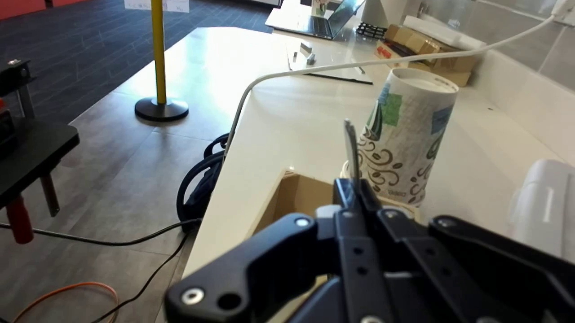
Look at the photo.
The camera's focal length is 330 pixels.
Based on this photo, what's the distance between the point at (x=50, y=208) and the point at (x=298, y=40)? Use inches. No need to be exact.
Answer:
I get 30 in.
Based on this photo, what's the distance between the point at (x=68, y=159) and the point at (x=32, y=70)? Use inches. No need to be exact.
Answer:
I get 48 in.
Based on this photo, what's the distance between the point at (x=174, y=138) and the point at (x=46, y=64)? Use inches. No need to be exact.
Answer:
I get 55 in.
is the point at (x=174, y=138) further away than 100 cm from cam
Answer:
yes
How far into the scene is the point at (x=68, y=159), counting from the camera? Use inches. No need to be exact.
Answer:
Close to 64 in.
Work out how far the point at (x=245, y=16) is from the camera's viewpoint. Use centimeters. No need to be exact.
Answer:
That's 515 cm.
